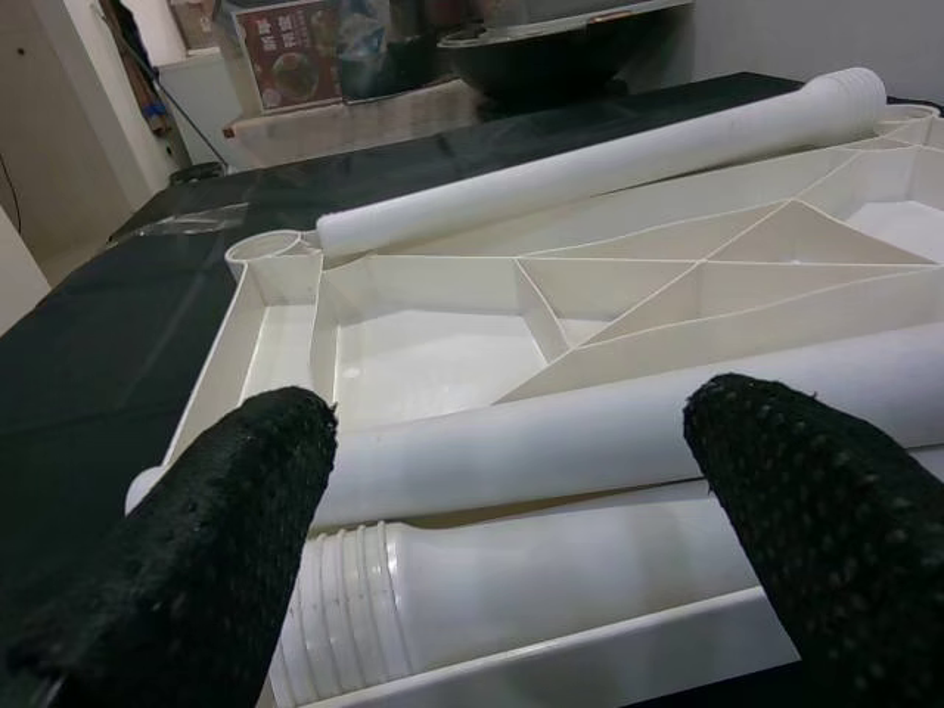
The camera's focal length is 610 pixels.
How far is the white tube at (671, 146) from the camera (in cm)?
40.2
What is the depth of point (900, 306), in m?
0.23
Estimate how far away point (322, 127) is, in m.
1.19
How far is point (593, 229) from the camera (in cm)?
37.8
